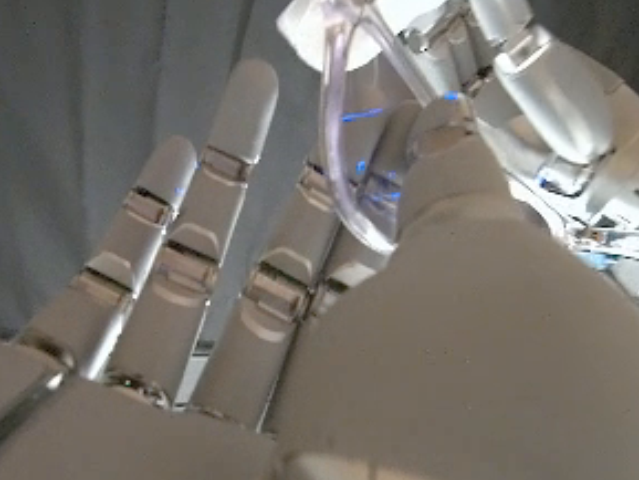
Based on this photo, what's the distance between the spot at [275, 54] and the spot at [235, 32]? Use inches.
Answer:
Looks like 2.2 inches.
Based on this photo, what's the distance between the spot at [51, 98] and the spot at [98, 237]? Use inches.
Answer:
Looks like 8.1 inches.
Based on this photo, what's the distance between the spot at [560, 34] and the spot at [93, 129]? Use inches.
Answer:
Looks like 24.4 inches.
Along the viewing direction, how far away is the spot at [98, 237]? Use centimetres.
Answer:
Approximately 69.8 centimetres.
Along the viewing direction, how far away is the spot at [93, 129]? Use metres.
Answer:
0.597 metres or so.
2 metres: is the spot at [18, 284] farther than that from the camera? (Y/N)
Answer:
N
